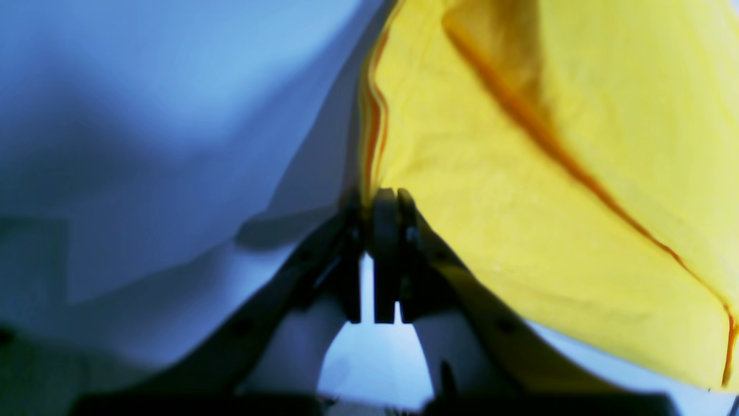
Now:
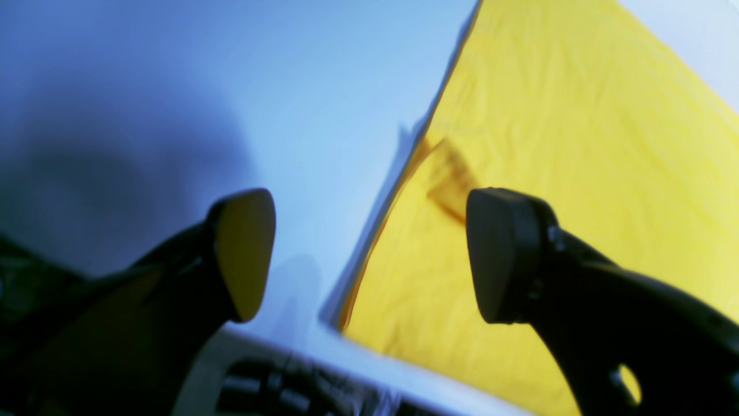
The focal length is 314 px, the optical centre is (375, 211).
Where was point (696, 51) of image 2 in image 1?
out of view
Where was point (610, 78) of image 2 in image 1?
out of view
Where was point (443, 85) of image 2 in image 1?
out of view
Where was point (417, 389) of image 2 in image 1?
[390, 402]
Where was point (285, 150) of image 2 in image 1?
out of view
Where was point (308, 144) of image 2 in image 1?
out of view
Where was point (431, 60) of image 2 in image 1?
out of view
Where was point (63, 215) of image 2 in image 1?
out of view
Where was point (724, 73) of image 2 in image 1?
out of view
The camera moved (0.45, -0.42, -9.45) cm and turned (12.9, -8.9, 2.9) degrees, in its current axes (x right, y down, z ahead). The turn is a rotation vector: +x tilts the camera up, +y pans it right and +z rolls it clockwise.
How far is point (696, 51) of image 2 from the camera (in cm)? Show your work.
Match in image 1: out of view, so can't triangulate
Depth by eye: about 33.2 cm
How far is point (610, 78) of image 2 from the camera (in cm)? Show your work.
Match in image 1: out of view, so can't triangulate
Depth by eye: about 29.8 cm
